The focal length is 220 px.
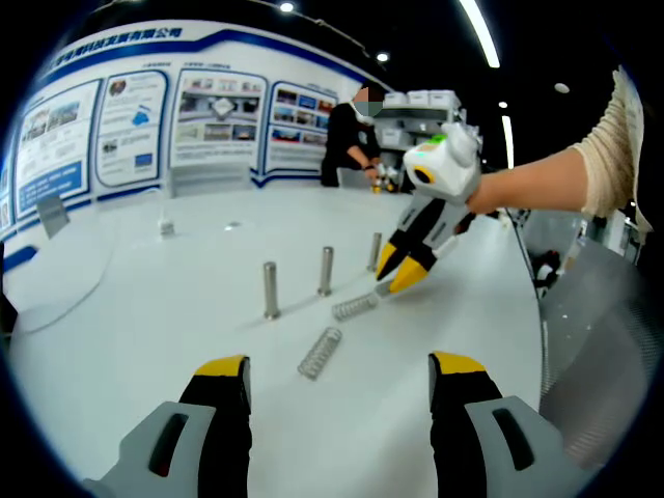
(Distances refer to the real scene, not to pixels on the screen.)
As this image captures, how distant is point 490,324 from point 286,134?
2368 millimetres

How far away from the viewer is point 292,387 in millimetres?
138

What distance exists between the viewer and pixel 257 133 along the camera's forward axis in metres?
1.830

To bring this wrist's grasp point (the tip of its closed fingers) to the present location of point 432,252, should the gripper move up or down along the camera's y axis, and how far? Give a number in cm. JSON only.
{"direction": "up", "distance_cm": 6.0}

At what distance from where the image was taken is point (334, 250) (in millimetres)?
391

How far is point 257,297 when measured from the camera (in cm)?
23.6

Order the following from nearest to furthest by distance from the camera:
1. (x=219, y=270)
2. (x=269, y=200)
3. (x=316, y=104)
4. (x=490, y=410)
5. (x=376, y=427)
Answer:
(x=490, y=410) → (x=376, y=427) → (x=219, y=270) → (x=269, y=200) → (x=316, y=104)

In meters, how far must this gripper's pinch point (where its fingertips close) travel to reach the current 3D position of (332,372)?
0.054

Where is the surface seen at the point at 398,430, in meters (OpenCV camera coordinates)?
(0.042, 0.120, 0.109)

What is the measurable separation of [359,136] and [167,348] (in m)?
1.498

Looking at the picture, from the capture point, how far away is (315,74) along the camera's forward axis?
189.5 cm

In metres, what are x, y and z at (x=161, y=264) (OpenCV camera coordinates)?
(-0.271, 0.016, 0.261)

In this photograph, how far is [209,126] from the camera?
4.887ft

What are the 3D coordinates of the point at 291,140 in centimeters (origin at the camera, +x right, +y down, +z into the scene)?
(-48.5, -121.0, 209.2)

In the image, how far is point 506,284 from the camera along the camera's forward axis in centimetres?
33.3

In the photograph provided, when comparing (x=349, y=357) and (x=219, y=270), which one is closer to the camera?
(x=349, y=357)

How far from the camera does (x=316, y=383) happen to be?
145mm

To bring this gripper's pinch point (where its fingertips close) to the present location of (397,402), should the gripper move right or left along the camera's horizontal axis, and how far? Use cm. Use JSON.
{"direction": "right", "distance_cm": 4.2}

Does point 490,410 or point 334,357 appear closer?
point 490,410

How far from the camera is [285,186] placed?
2285mm

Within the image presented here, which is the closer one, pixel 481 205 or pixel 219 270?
pixel 481 205

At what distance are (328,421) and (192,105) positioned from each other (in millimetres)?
2236

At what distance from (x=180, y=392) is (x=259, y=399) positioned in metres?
0.063

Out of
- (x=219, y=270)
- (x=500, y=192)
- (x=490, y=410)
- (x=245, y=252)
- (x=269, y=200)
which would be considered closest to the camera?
(x=490, y=410)

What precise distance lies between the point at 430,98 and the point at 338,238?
2.402 metres

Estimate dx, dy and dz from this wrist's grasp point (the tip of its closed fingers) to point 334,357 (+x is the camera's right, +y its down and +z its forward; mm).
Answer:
(-5, 29, 57)

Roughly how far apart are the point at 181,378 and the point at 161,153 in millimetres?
2057
